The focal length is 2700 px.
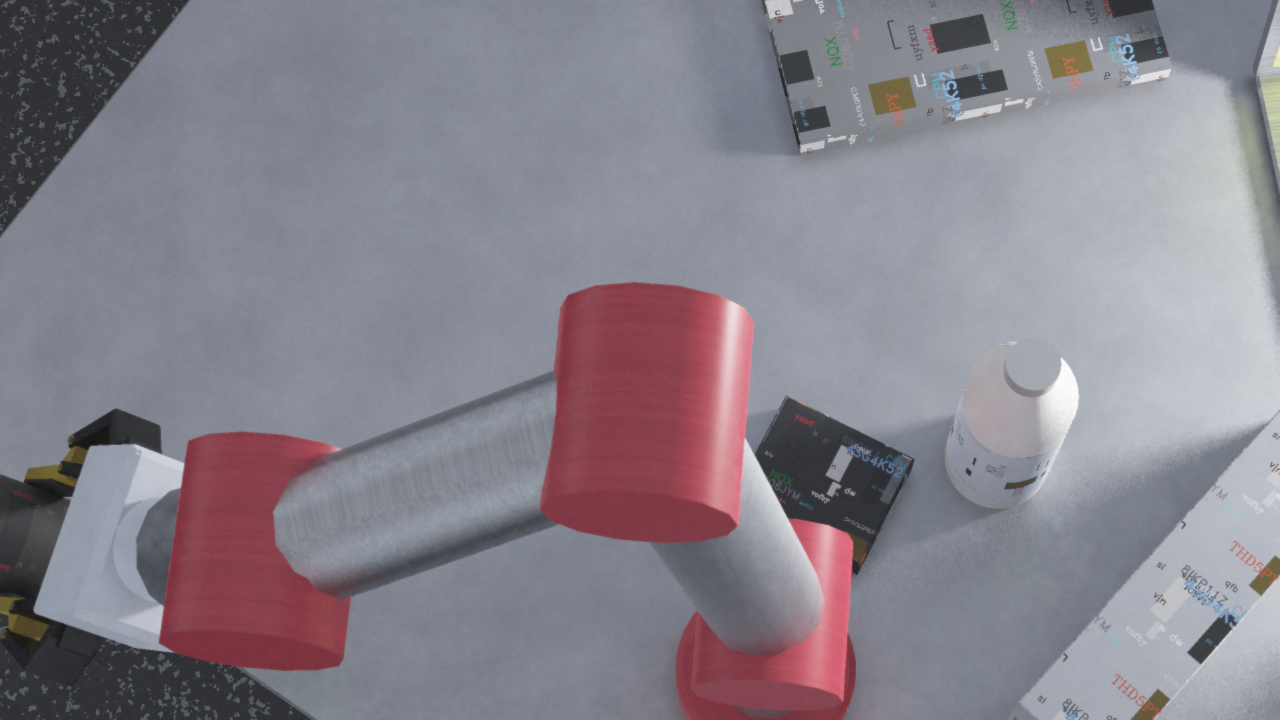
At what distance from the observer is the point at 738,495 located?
3.551 feet

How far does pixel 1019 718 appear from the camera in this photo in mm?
1414

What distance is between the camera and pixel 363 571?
1127 mm

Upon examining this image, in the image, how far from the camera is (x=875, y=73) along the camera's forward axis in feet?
5.53

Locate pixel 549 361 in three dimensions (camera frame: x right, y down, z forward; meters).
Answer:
(-0.055, 0.001, 1.652)

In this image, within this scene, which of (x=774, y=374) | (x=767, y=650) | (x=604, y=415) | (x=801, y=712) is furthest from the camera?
(x=774, y=374)

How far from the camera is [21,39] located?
8.020 ft

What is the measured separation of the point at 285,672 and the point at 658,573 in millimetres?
228

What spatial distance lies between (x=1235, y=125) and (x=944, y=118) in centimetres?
18.4

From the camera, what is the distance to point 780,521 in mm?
1249

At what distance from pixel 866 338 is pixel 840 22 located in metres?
0.20

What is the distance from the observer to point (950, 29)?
169.3cm

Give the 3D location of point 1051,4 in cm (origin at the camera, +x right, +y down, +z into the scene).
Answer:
(25.9, -22.3, 169.7)

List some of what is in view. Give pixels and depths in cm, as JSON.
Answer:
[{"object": "bottle", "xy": [1010, 423], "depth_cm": 148.3}]

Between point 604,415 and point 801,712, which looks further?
point 801,712

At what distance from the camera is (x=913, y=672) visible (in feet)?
5.21

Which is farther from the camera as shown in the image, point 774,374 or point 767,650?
point 774,374

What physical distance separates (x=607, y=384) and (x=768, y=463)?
0.55 meters
